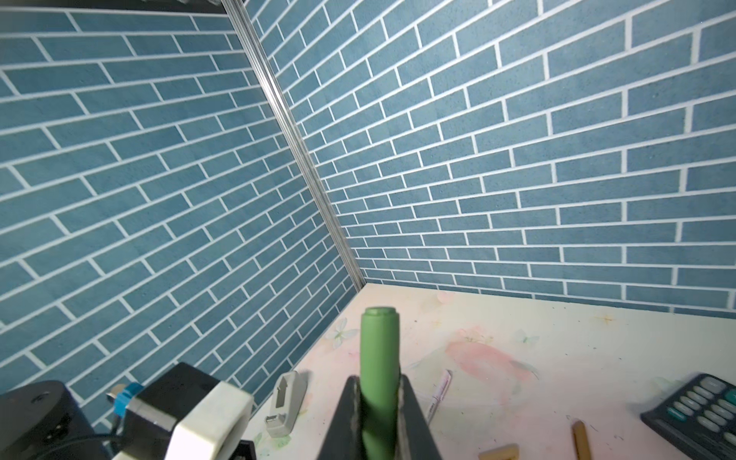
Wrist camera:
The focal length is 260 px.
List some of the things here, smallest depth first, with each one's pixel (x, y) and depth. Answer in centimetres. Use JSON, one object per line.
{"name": "brown wooden stick", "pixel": [578, 434], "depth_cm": 36.6}
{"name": "white pen", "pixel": [442, 387], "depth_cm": 50.4}

